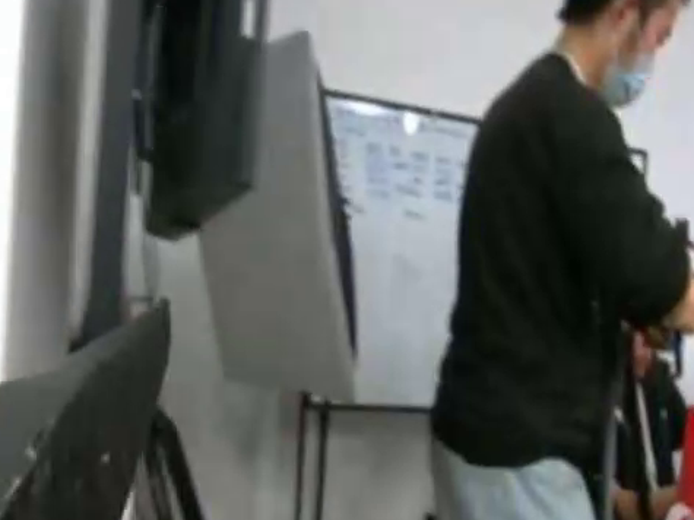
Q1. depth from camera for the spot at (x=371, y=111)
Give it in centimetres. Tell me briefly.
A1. From the viewpoint of this photo, the spot at (x=371, y=111) is 288.3 cm away.

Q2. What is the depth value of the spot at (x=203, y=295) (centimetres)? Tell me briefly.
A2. Relative to the camera, the spot at (x=203, y=295) sits at a depth of 294.9 cm.

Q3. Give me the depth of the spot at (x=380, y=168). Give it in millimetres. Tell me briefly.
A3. Along the camera's viewing axis, the spot at (x=380, y=168) is 2880 mm out.

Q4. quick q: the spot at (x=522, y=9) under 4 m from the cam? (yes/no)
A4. Yes.

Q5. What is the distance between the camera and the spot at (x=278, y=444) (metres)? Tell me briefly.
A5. From the lens, the spot at (x=278, y=444) is about 3.030 m away.

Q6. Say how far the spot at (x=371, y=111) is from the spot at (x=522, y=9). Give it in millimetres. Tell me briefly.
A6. Measured point to point, the spot at (x=371, y=111) and the spot at (x=522, y=9) are 827 mm apart.

